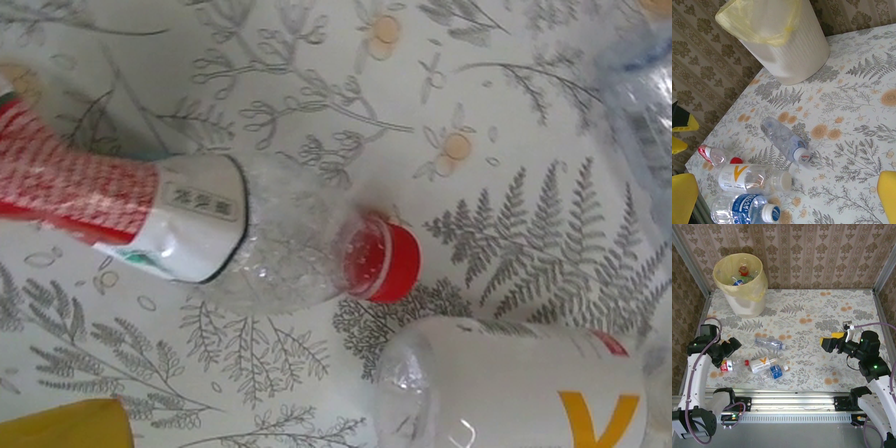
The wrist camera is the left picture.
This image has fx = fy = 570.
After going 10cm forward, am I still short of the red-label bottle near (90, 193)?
No.
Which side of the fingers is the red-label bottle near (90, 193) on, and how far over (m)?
left by 0.073
